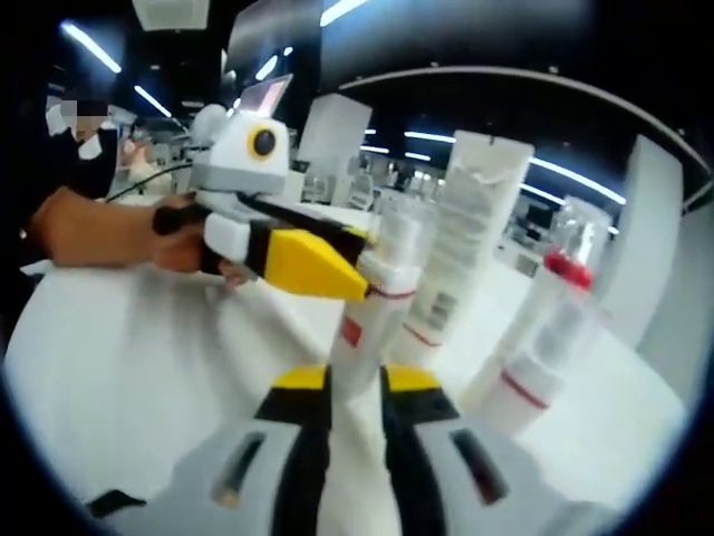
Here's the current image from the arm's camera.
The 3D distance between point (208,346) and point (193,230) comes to 8.9 centimeters.
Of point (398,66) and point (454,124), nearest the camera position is point (398,66).
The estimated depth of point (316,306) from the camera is 24.4 centimeters.
